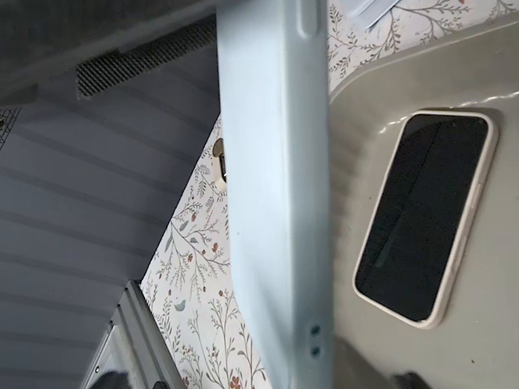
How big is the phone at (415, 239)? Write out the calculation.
True size ≈ 15.4 cm
Opposite edges: (392, 314), (456, 110)
Apparent size = √((456 − 392)² + (314 − 110)²) = 214 px
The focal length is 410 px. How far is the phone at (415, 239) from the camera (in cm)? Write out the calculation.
Distance from the camera = focal length × true size / apparent size = 410 × 15.4 / 214 = 29.5 cm
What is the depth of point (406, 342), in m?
0.30
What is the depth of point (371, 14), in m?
0.42
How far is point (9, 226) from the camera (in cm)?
55.4
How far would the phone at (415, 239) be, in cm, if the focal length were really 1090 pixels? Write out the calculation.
Distance from the camera = focal length × true size / apparent size = 1090 × 15.4 / 214 = 78.4 cm
